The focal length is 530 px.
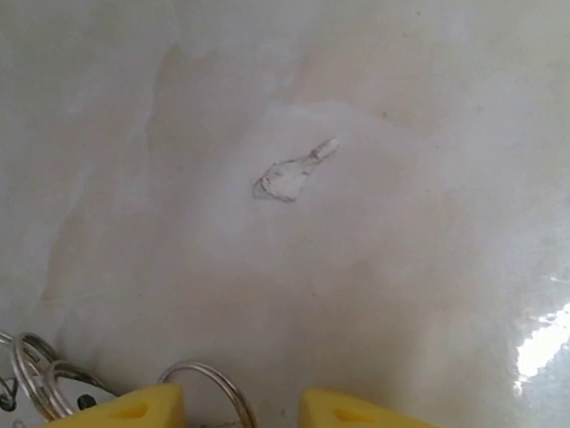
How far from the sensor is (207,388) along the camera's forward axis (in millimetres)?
101

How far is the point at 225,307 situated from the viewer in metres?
0.098

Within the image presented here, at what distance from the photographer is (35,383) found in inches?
3.82

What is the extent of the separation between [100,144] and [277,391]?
5.7cm

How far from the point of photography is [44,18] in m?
0.095

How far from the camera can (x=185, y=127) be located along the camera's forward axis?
0.094 metres

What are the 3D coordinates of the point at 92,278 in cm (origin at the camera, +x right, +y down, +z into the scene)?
(-3.8, 1.3, 10.1)

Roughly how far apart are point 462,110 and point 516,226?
0.021 metres

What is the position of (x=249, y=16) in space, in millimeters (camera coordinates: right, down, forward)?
(-6, -34, 89)

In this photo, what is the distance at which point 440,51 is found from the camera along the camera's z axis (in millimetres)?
86

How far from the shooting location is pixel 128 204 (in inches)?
3.84

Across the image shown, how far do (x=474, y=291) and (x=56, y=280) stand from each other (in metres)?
0.079

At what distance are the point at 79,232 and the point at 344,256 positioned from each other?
5.1 cm

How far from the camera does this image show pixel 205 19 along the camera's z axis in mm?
90

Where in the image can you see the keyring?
[205, 410]
